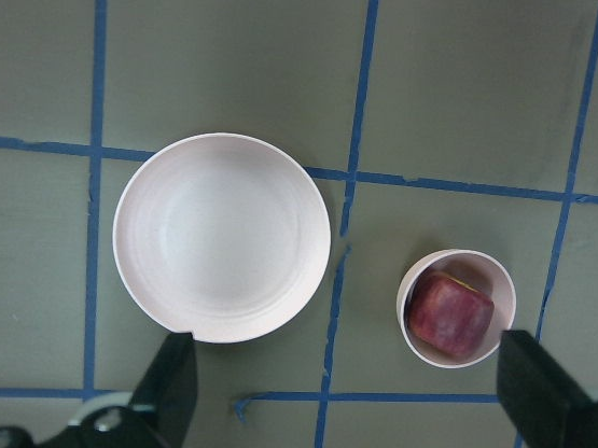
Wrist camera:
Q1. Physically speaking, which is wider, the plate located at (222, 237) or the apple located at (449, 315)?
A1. The plate.

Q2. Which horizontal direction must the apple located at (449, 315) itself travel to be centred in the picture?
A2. Left.

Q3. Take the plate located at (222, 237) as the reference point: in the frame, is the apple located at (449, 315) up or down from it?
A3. Down.

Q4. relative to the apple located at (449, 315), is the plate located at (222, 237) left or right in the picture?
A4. Left.

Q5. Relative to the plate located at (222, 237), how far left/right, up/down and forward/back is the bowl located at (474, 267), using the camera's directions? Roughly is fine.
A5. Right 254 mm, then down 32 mm, then forward 31 mm.

